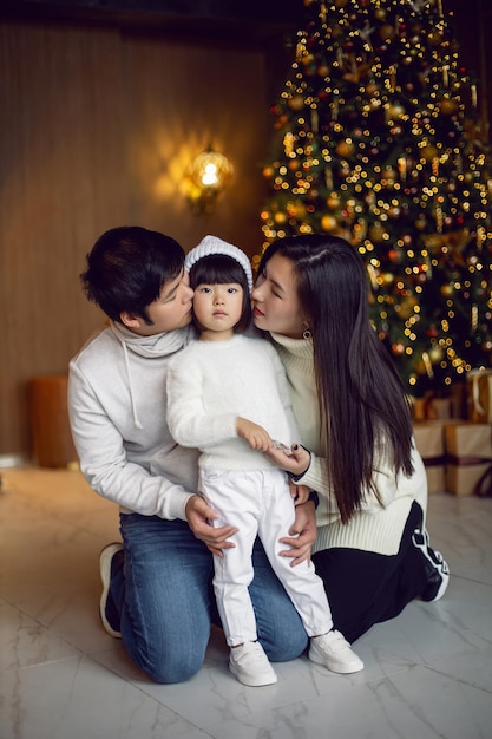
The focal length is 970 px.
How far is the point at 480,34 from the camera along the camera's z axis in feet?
18.0

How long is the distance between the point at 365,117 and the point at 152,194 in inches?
79.2

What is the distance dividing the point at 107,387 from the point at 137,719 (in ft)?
2.76

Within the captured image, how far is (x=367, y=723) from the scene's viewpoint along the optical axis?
2082 millimetres

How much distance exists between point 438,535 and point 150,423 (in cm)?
150

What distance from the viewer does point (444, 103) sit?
468 centimetres

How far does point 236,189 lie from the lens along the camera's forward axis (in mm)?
6684

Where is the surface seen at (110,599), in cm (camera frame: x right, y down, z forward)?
(-38, 65, 275)

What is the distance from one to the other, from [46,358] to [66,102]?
158 centimetres

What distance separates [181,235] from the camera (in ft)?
21.2

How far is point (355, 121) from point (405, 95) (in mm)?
264

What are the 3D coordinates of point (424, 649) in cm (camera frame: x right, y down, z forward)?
(46, 73, 251)

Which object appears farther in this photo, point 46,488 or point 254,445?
point 46,488

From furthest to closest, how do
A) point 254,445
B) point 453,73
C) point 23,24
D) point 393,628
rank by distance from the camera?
point 23,24 → point 453,73 → point 393,628 → point 254,445

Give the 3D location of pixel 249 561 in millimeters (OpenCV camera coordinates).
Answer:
(9, 469, 2375)

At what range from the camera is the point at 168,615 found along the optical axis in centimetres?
242

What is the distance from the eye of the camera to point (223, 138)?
6574mm

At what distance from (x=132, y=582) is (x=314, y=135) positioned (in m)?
2.95

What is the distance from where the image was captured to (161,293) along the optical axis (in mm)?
2396

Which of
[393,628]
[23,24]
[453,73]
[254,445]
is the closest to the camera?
[254,445]

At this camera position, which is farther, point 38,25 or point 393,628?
point 38,25

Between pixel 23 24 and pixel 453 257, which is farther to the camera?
pixel 23 24

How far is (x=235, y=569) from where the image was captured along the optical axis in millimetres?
2354
